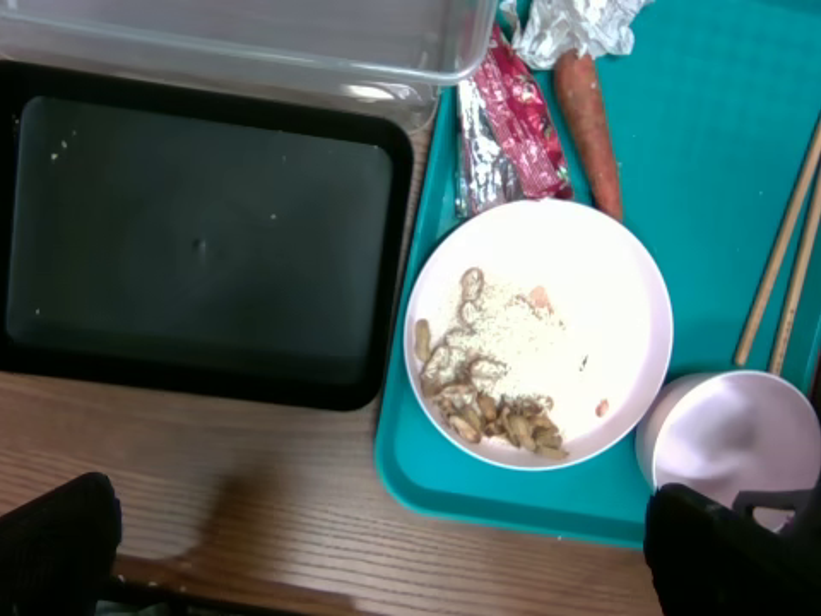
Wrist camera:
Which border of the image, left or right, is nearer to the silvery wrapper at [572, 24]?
right
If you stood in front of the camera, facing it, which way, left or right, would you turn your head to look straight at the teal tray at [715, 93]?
left
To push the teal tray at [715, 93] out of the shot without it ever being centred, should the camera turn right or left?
left
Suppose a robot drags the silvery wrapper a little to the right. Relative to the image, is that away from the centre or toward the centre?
away from the centre
